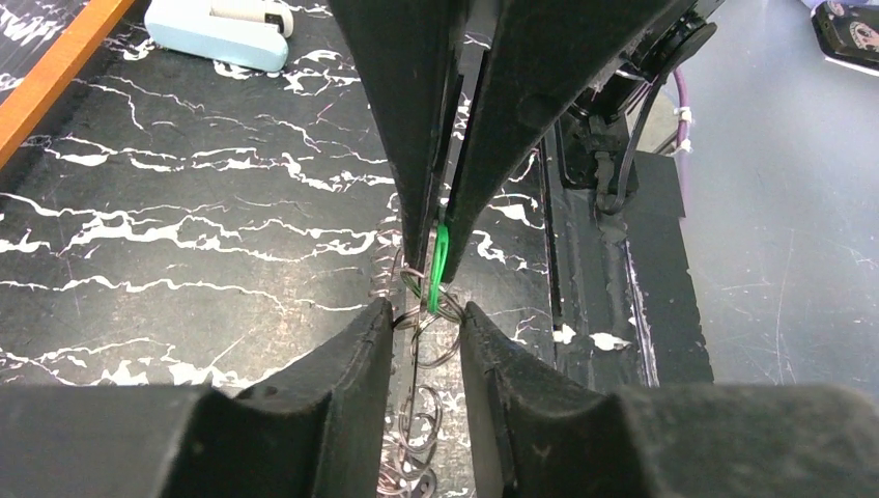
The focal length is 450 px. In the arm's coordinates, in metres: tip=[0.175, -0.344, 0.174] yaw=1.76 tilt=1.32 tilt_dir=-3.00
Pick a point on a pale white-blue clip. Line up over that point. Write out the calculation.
Pale white-blue clip: pixel (236, 31)
Going straight down, the gripper lands at: (424, 306)
Error right in the image: about -0.128 m
Error up in the image: about 0.254 m
Image right, in the arm's axes = (cos(yaw), sin(yaw)) = (cos(1.76), sin(1.76)) = (-0.188, 0.982)
Image up, in the arm's axes = (-sin(yaw), cos(yaw)) = (-0.982, -0.188)
Move = error right * image right + error up * image up = -0.128 * (-0.188, 0.982) + 0.254 * (-0.982, -0.188) = (-0.225, -0.173) m
Target = tip + move = (0.175, -0.344) + (-0.225, -0.173) = (-0.050, -0.517) m
Length of the move = sqrt((-0.225)^2 + (-0.173)^2) = 0.284 m
Lined up before moving (within 0.02 m)? 0.284 >= 0.02, so no
